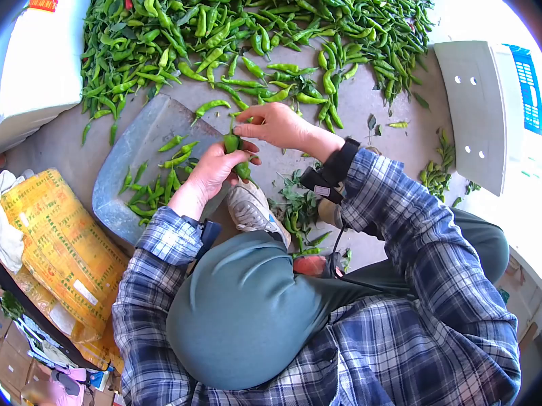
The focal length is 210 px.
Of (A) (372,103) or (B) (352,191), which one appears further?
(A) (372,103)

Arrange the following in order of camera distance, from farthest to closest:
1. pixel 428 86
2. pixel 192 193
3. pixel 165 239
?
pixel 428 86 > pixel 192 193 > pixel 165 239

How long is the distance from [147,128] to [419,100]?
2.504 feet

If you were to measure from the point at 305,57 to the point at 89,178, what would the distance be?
0.676 metres

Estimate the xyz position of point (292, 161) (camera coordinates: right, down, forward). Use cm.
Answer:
(5.4, -10.2, 50.6)

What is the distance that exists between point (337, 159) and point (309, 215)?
1.041 ft

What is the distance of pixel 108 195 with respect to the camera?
417 millimetres

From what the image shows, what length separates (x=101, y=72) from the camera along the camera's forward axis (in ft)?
0.985

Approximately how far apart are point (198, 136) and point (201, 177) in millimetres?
190

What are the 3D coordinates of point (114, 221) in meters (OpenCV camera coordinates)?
(-0.376, 0.041, 0.394)

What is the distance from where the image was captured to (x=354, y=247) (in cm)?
65.9

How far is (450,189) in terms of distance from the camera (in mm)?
638

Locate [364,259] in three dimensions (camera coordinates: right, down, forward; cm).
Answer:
(35.0, 20.9, 70.4)

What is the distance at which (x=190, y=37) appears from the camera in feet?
1.072

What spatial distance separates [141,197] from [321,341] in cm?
51.8

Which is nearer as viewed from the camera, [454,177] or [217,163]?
[217,163]

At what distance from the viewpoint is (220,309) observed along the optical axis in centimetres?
12.7

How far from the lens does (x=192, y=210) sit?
0.299m

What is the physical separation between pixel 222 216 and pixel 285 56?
420mm

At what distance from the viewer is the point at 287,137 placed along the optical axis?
28.3 centimetres

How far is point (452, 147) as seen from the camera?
0.543 meters

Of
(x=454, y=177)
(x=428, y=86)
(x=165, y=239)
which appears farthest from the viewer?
(x=454, y=177)
